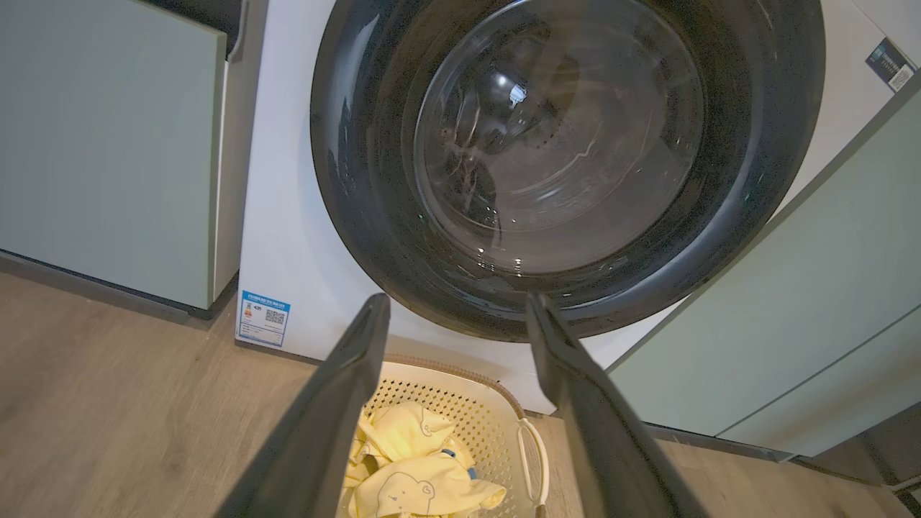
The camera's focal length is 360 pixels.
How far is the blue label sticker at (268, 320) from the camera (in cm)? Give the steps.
Actual size ≈ 6.9 cm
Edge pixels: (239, 313), (285, 325)
Size in pixels = √((285 − 239)² + (325 − 313)²) = 48 px
Depth = focal length × actual size ÷ size in pixels = 360 × 6.9 ÷ 48 = 51.8 cm
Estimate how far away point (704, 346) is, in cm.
59.1
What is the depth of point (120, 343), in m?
0.510
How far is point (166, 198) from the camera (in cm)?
40.2
